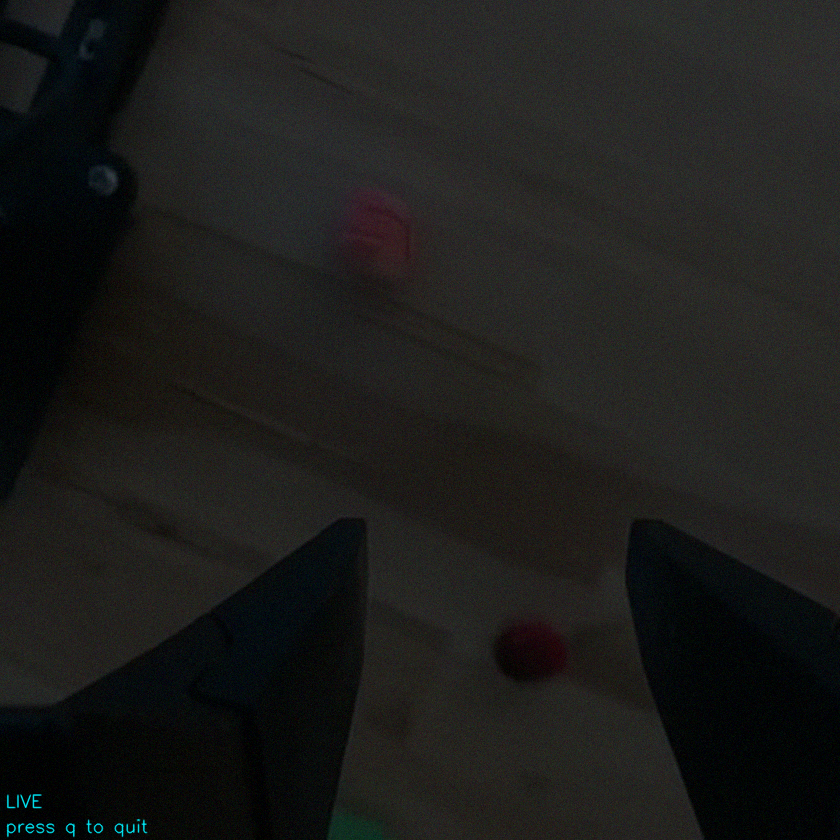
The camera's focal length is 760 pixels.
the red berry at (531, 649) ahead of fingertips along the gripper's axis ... 5.1 inches
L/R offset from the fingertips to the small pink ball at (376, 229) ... 1.4 inches left
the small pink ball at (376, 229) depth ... 10.9 inches
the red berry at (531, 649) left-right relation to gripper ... Right
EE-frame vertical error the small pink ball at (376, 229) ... 1.1 inches up
